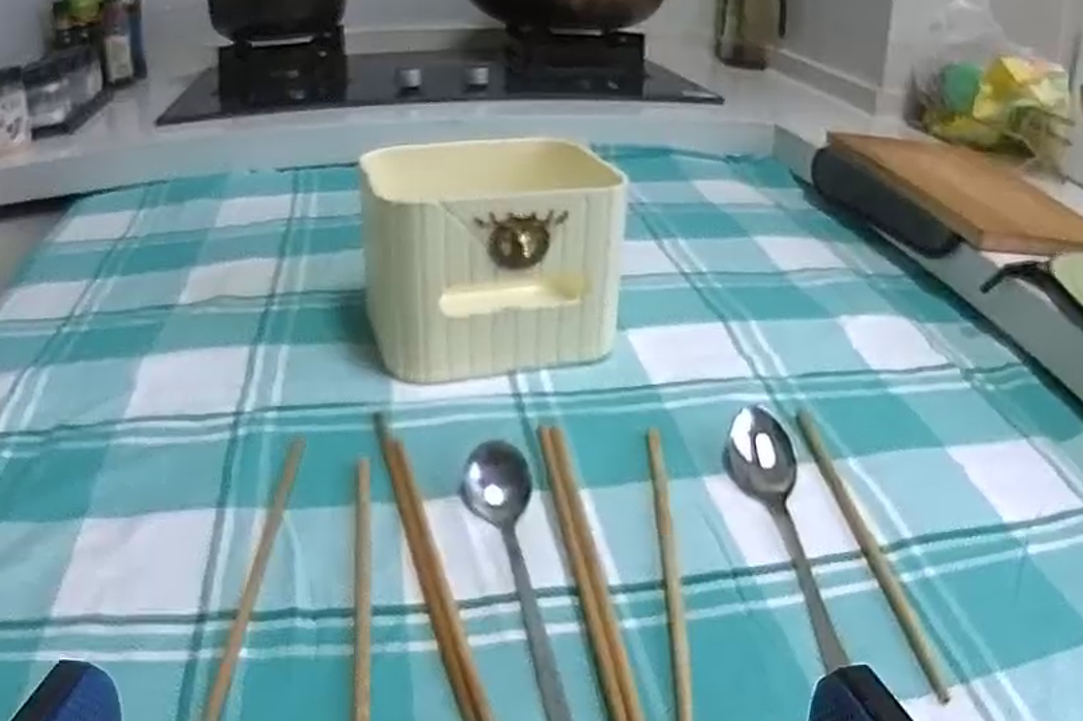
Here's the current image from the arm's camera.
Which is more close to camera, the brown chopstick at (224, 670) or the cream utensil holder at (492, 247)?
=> brown chopstick
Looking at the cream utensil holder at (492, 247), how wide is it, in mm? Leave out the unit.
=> 161
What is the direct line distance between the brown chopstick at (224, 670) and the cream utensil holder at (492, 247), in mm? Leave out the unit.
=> 287
